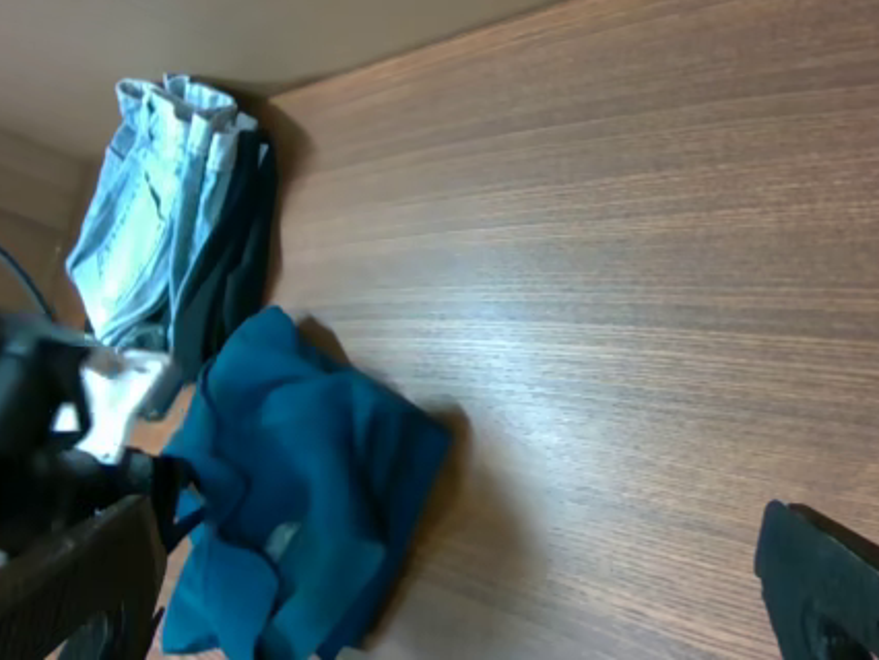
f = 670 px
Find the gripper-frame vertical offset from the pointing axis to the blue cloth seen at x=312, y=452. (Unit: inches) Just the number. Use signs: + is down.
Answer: 7.7
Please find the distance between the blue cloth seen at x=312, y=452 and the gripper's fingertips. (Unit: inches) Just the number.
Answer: 13.5
